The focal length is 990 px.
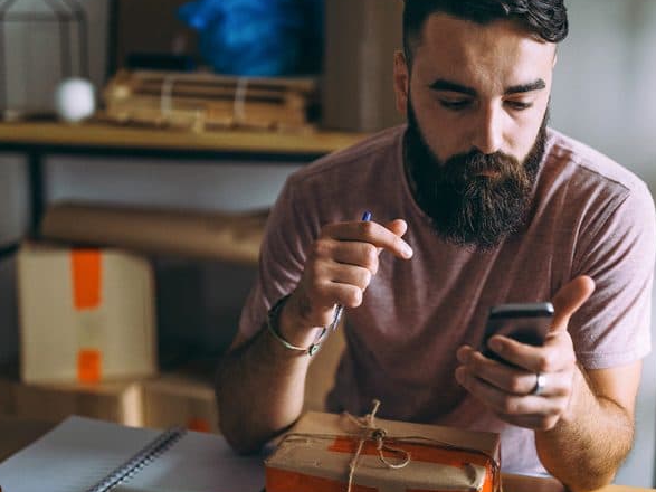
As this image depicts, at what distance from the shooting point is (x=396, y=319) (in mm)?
1280

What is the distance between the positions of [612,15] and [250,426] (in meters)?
1.39

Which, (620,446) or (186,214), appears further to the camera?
(186,214)

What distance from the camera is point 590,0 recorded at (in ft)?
6.98

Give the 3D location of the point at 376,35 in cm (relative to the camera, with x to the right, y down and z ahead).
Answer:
(9, -40, 191)

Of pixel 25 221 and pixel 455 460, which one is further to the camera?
pixel 25 221

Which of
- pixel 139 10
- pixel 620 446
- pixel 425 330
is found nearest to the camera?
pixel 620 446

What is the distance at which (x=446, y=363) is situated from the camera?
1263 mm

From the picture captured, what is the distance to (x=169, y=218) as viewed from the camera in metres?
2.20

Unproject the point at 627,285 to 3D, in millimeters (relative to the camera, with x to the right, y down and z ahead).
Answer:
(352, 47, 1153)

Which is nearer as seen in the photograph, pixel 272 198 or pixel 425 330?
pixel 425 330

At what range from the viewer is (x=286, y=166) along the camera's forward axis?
2.31 m

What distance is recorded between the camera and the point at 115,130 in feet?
6.92

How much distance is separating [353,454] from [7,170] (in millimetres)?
1923

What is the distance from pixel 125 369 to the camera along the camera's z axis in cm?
224

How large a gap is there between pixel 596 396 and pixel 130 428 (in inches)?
22.1

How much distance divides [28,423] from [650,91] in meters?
1.51

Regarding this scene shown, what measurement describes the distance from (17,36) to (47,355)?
2.75ft

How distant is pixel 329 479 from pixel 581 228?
472mm

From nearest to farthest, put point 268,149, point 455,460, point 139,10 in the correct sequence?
point 455,460 < point 268,149 < point 139,10

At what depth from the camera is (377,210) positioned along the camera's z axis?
4.22 ft

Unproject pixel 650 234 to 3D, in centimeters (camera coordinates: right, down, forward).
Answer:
(39, -1, 119)

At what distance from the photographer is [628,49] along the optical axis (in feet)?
6.98
